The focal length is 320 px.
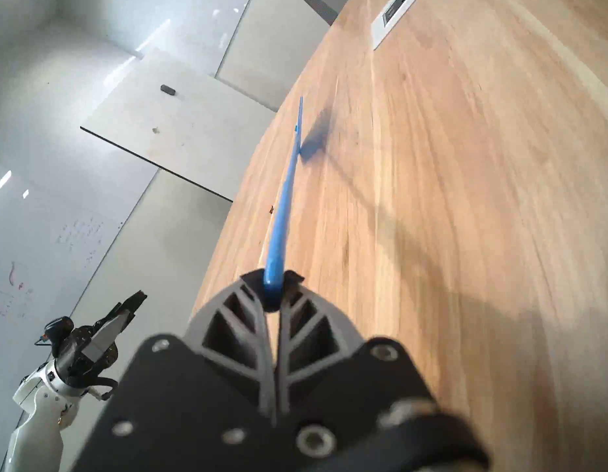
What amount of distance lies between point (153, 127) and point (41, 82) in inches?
45.08

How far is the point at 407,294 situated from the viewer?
0.647 feet

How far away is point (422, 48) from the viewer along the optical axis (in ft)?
1.007

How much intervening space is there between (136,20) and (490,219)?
11.434ft

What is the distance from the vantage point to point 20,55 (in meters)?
2.095

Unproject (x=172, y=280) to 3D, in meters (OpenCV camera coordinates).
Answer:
(-0.887, 0.318, 2.122)

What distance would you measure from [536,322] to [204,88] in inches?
119.82

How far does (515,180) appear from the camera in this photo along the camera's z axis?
0.158m

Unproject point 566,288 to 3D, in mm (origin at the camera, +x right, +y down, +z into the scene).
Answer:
(102, 22, 117)

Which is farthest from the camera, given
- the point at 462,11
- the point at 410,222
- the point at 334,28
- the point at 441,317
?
the point at 334,28

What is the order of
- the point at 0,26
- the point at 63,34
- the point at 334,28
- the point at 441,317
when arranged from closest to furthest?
the point at 441,317 < the point at 334,28 < the point at 0,26 < the point at 63,34

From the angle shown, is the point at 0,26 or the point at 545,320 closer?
the point at 545,320

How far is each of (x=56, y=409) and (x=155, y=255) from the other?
1811mm

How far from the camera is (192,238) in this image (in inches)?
91.40

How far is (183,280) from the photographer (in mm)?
2164

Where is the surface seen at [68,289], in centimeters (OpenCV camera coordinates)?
(-140.8, 35.2, 173.2)

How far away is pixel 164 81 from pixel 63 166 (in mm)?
1101

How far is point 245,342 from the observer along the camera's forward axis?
8.8cm

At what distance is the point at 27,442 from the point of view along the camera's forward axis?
1.238 ft

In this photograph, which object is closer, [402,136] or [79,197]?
[402,136]

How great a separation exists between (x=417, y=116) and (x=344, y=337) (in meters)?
0.239

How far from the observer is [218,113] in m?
2.621

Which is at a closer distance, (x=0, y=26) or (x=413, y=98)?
(x=413, y=98)
